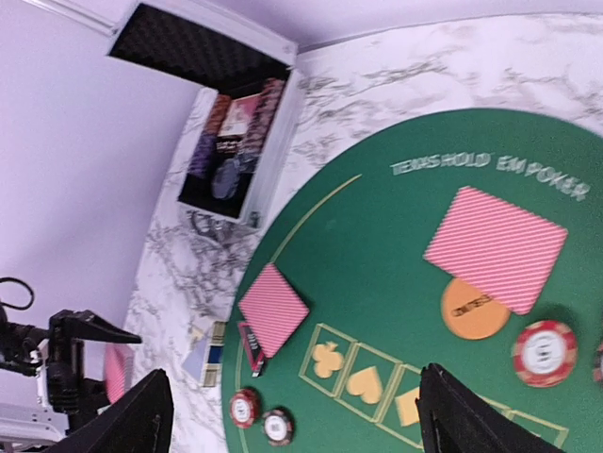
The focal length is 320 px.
What is the distance between the camera and the orange disc at x=469, y=309? Answer in centimetres. Leave out the unit.
19.7

Of pixel x=415, y=328 and pixel x=337, y=32, which lies nearer to the camera?
pixel x=415, y=328

Could you estimate how much farther pixel x=282, y=132 is from the camera than pixel x=370, y=381? Answer in centimetres. Leave out the unit.
14.4

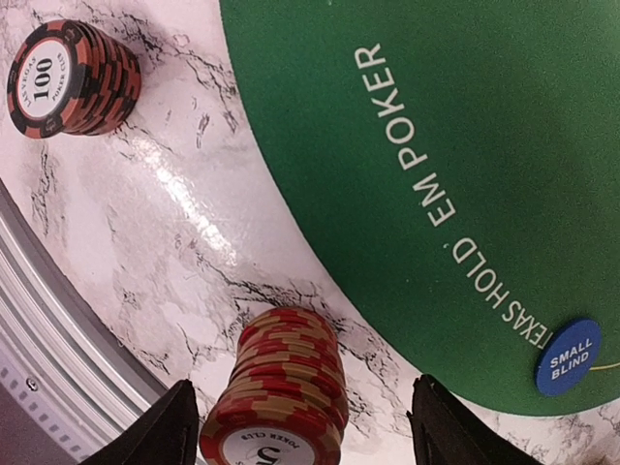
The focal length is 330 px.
What is the distance between the camera and the green mat at x=436, y=145? Answer in centimetres. Leave out the unit.
11.3

Of the blue small-blind disc at x=569, y=357 and pixel x=232, y=46, which lies nearer to the camera?
pixel x=232, y=46

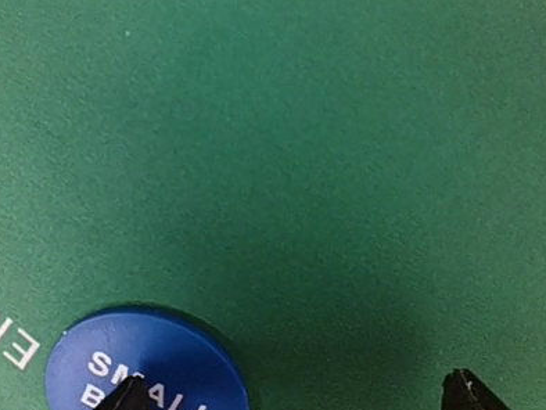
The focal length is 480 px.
What is the distance between the camera and pixel x=151, y=147? Answer in centimetres. Leave out the unit.
9.4

